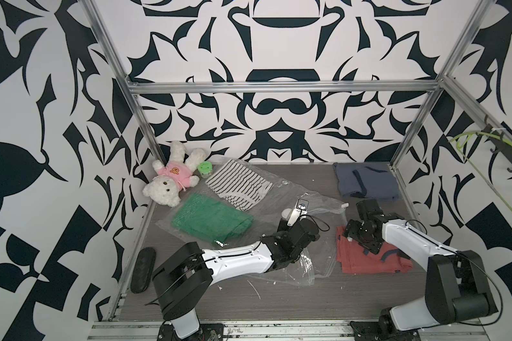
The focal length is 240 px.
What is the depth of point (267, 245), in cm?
60.6
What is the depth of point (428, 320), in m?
0.527
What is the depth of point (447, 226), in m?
0.921
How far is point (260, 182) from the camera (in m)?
1.133
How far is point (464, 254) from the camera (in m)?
0.467
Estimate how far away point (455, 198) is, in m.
0.874
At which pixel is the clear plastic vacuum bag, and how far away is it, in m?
(240, 204), 1.052 m
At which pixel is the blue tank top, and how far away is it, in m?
(358, 179), 1.147 m
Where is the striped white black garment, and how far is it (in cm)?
(245, 188), 111.6 cm
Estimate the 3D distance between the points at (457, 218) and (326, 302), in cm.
55.5
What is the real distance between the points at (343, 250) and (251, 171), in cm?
54.0
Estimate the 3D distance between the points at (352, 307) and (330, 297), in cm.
7.7
